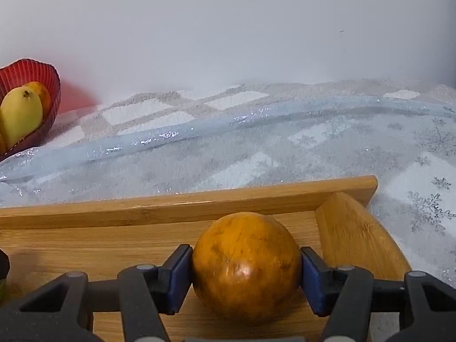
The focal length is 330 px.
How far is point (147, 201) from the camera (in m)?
0.218
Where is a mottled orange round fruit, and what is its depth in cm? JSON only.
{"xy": [245, 262], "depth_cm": 13.2}
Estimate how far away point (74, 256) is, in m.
0.204
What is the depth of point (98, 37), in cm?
50.1
